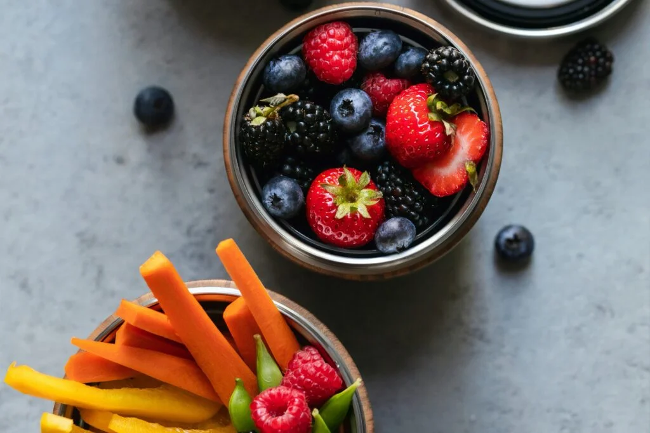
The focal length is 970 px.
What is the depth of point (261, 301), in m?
0.359
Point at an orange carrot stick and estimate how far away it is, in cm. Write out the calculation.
Location: (197, 329)
Endpoints: (149, 259), (251, 394)
Size in pixels = √((251 − 149)² + (394 − 259)²) = 169 px
Actual size ≈ 6.3 cm
Depth = focal length × actual size / size in pixels = 970 × 6.3 / 169 = 36.2 cm
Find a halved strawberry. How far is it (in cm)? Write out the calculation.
Location: (456, 158)
Endpoints: (432, 193), (482, 120)
Size in pixels = √((482 − 432)² + (193 − 120)²) = 88 px
Actual size ≈ 3.4 cm
Depth = focal length × actual size / size in pixels = 970 × 3.4 / 88 = 37.5 cm
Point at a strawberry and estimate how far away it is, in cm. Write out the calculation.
Location: (419, 126)
Endpoints: (405, 166), (432, 87)
Size in pixels = √((432 − 405)² + (166 − 87)²) = 83 px
Actual size ≈ 3.2 cm
Depth = focal length × actual size / size in pixels = 970 × 3.2 / 83 = 37.4 cm
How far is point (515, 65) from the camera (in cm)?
44.5
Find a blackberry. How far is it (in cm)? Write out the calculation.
Location: (265, 133)
Endpoints: (255, 166), (274, 97)
Size in pixels = √((274 − 255)² + (166 − 97)²) = 72 px
Actual size ≈ 2.8 cm
Depth = focal length × actual size / size in pixels = 970 × 2.8 / 72 = 37.7 cm
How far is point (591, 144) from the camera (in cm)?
44.4
